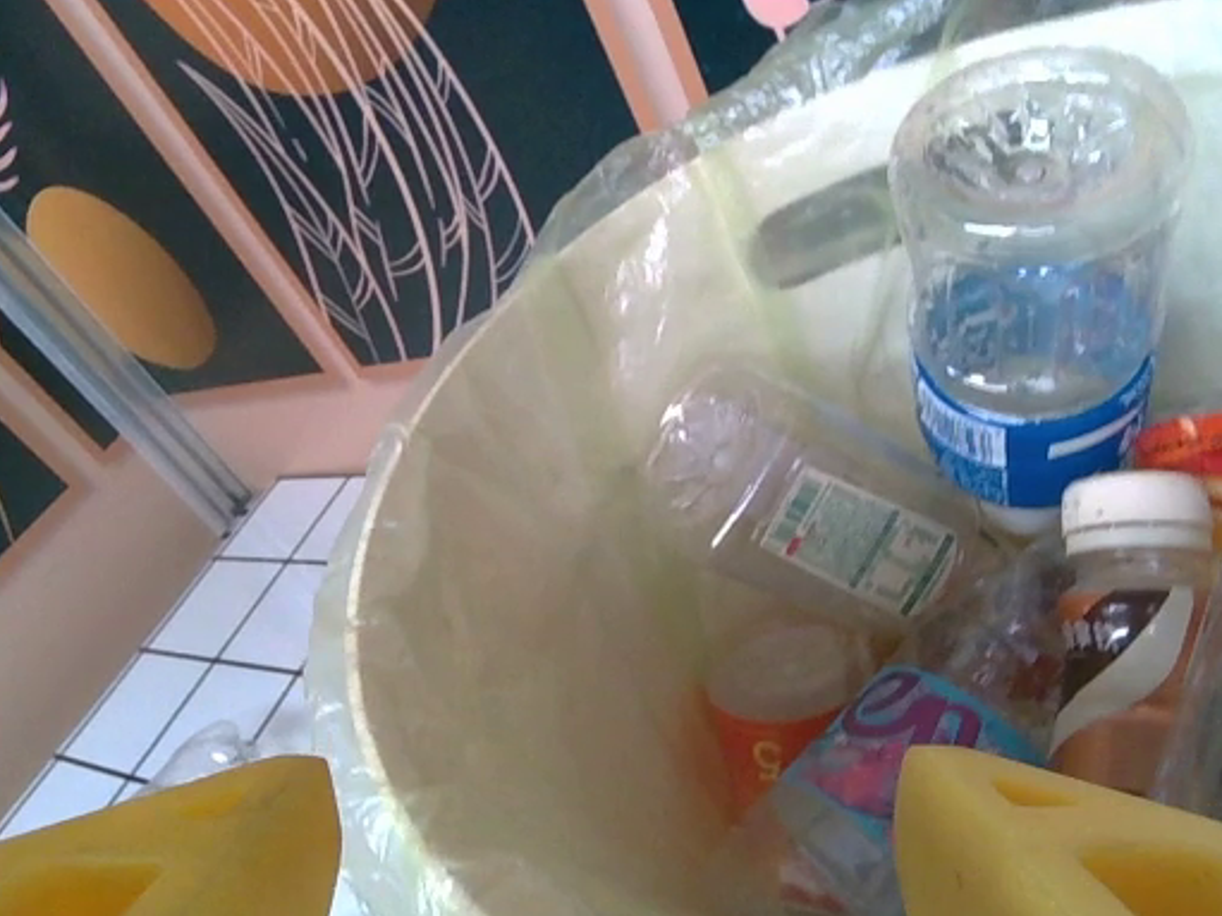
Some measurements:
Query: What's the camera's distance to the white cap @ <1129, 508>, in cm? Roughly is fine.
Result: 23
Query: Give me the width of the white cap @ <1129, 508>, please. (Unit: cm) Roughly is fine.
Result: 2
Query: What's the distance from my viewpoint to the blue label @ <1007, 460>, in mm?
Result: 263
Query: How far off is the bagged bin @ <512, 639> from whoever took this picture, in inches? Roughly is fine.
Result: 9
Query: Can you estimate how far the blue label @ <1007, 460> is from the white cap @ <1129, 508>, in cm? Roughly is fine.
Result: 4
